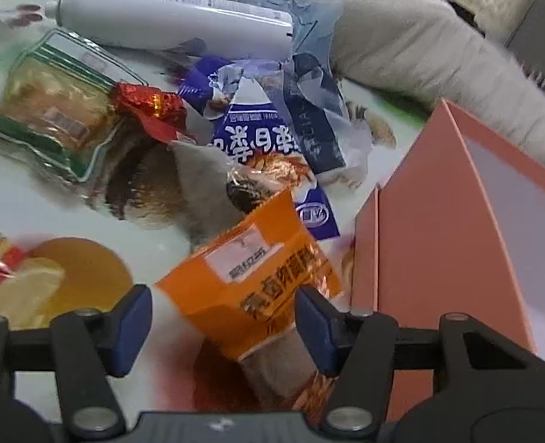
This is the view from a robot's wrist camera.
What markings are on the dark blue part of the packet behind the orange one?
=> It has white marks that look like blurry printing or shiny highlights.
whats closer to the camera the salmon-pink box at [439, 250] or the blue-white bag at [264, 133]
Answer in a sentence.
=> Of the two, the salmon-pink box at [439, 250] and the blue-white bag at [264, 133], the one nearest the camera is the salmon-pink box.
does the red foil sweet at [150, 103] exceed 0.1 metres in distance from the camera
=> yes
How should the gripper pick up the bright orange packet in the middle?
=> Close the fingers gently on its sides so the soft wrapper isn't crushed or torn.
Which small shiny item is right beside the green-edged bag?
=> A red foil-wrapped item
